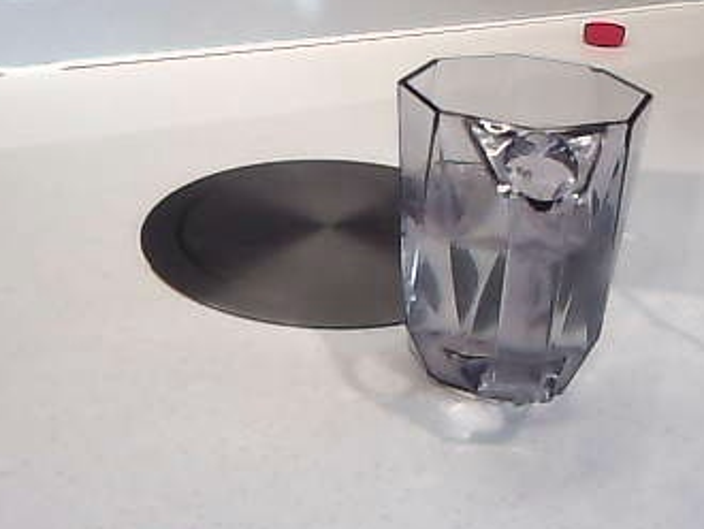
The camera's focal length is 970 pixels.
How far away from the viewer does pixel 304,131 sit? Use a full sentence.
Measured from the camera, pixel 304,131 is 569 mm away.
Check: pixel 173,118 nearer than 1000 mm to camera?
yes
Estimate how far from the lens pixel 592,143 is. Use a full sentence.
In camera coordinates, pixel 592,143 has a depth of 283 mm.
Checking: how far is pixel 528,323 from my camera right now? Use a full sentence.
The camera is separated from pixel 528,323 by 321 mm.
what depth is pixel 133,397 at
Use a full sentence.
As far as I can tell, pixel 133,397 is 332 mm from the camera.
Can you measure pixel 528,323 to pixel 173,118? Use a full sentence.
The actual distance between pixel 528,323 and pixel 173,118 is close to 326 mm.
